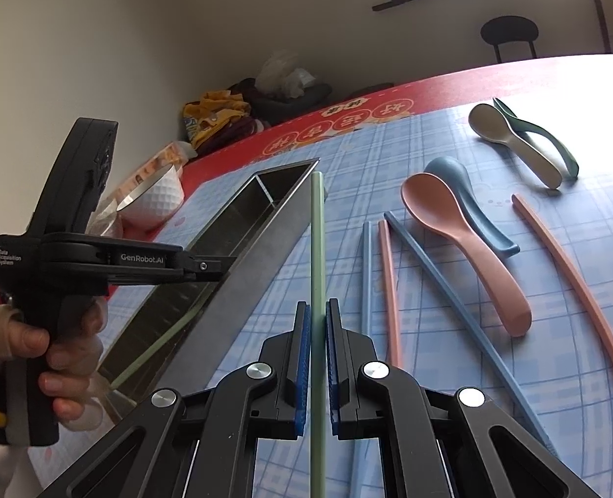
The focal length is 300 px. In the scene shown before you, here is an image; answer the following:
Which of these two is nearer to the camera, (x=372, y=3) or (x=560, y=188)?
(x=560, y=188)

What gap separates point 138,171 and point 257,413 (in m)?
0.866

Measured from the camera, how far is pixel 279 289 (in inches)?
9.32

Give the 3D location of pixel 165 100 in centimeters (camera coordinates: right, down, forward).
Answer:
(-54.7, -56.3, 97.8)

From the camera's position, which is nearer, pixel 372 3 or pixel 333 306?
pixel 333 306

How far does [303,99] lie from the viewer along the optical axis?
1050 mm

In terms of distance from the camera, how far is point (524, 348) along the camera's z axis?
0.375ft

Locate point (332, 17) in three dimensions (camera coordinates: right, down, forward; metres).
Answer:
(0.100, -0.955, 0.986)

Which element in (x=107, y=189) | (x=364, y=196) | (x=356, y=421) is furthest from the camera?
(x=107, y=189)

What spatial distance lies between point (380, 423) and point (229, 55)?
1.554 m

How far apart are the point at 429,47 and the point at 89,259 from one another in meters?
1.310

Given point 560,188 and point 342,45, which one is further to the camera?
point 342,45

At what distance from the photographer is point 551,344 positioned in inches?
4.19

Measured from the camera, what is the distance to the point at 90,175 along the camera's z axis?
14.3cm

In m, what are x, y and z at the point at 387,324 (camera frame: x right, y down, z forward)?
(0.046, 0.044, 0.167)

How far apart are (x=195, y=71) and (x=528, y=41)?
55.34 inches

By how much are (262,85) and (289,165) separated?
3.192 feet

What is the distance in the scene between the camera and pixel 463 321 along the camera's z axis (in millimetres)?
142

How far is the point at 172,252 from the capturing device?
157 millimetres

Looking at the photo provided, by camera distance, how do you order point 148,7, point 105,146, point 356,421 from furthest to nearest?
point 148,7
point 105,146
point 356,421

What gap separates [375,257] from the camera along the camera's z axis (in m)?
0.214

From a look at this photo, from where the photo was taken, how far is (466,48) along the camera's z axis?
89.5 cm

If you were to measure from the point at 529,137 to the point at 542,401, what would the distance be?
0.252 meters
